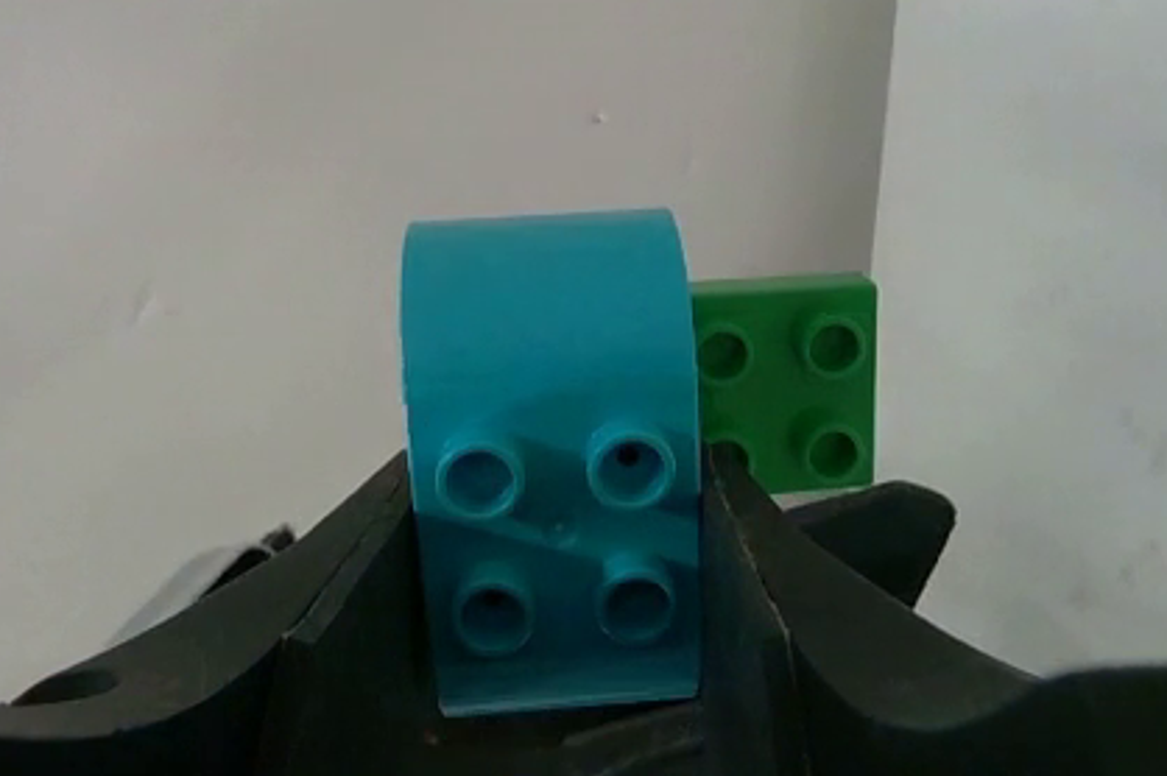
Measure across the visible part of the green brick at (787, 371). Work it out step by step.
True span ≈ 2.9 cm
Edge pixels: (783, 277), (794, 489)
Span in the image = √((794 - 783)² + (489 - 277)²) = 212 px
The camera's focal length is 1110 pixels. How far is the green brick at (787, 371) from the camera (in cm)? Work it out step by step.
Distance = focal length · true span / span in the image = 1110 · 2.9 / 212 = 15.2 cm
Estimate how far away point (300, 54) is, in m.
0.67
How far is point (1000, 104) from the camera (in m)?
0.53
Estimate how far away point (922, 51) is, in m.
0.61
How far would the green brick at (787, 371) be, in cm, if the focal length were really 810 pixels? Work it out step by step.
Distance = focal length · true span / span in the image = 810 · 2.9 / 212 = 11.1 cm
